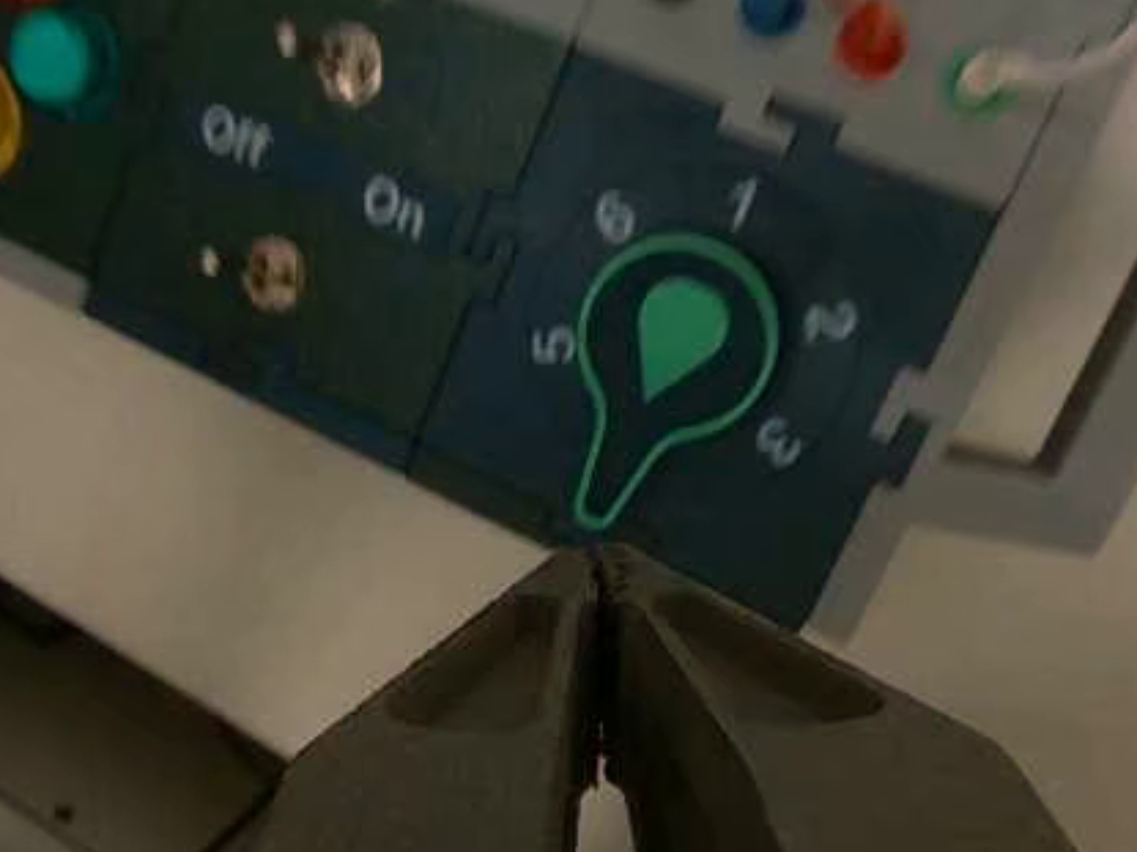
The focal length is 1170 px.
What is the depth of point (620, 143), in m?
0.263
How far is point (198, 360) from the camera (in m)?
0.301
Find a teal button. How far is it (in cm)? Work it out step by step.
Pixel: (64, 50)
Edge pixels: (9, 60), (113, 60)
Span in the image = 113 - 9 = 104 px
True span ≈ 2.7 cm
Depth = focal length · true span / span in the image = 1170 · 2.7 / 104 = 30.4 cm
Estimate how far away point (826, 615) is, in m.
0.260
